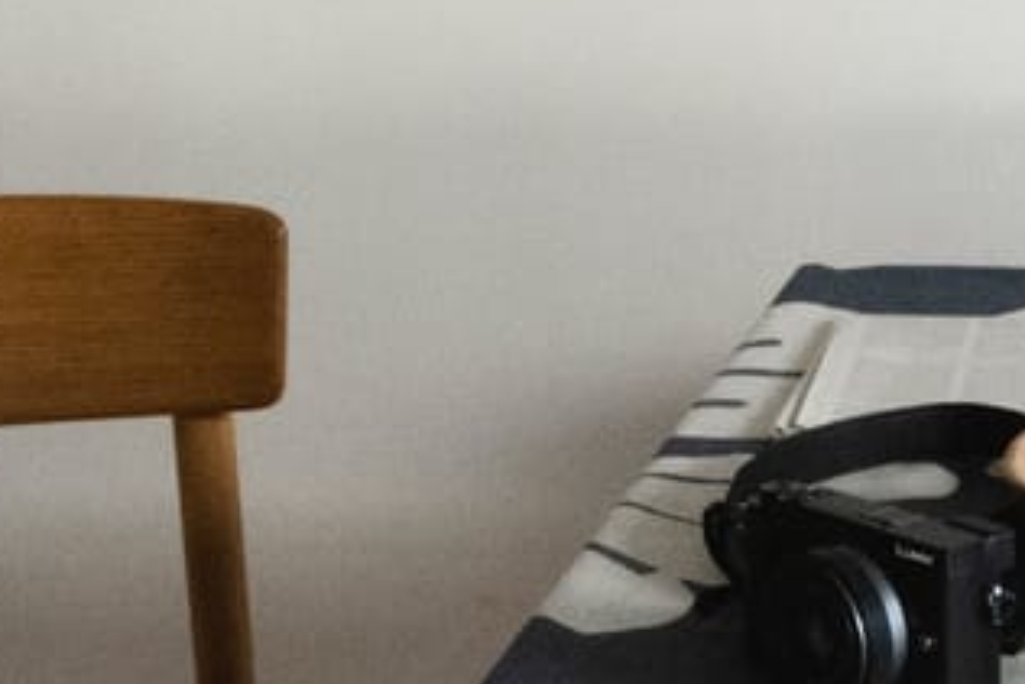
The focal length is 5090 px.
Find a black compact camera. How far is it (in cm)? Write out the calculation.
Pixel: (870, 598)
Opposite edges: (708, 539), (1016, 646)
Apparent span = sqrt((1016 - 708)^2 + (646 - 539)^2) = 326 px
Actual span ≈ 10.8 cm
Distance = focal length * actual span / apparent span = 5090 * 10.8 / 326 = 168.6 cm
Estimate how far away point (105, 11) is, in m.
2.655
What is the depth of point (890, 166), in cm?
266.3
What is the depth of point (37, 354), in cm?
233.3
